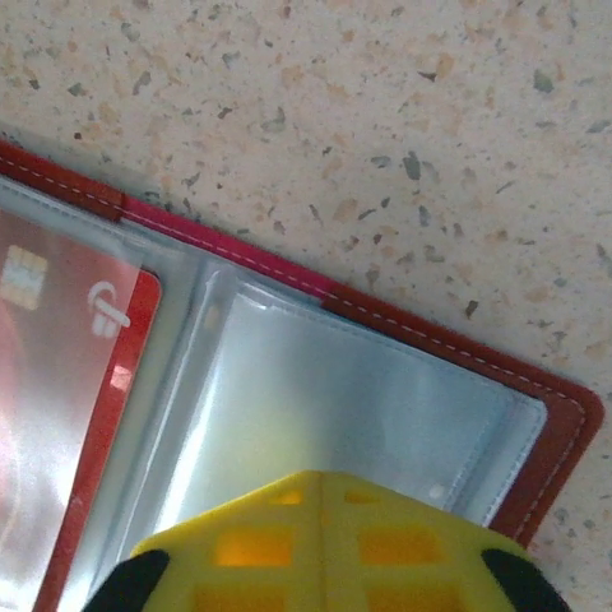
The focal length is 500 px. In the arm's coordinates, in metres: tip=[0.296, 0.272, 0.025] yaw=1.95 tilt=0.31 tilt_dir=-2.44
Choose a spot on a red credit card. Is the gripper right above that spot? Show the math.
Red credit card: pixel (28, 321)
Where the gripper would land: (326, 477)
Gap right in the image ≈ -0.057 m
Gap up in the image ≈ 0.031 m
Image right, in the arm's axes = (cos(yaw), sin(yaw)) = (cos(1.95), sin(1.95)) = (-0.370, 0.929)
Image up, in the arm's axes = (-sin(yaw), cos(yaw)) = (-0.929, -0.370)
Move = gap right × image right + gap up × image up = -0.057 × (-0.370, 0.929) + 0.031 × (-0.929, -0.370) = (-0.008, -0.064) m
Target = tip + move = (0.296, 0.272) + (-0.008, -0.064) = (0.288, 0.208) m
Distance to move = √((-0.008)² + (-0.064)²) = 0.064 m
Lined up (within 0.02 m)? 0.064 ≥ 0.02, so no
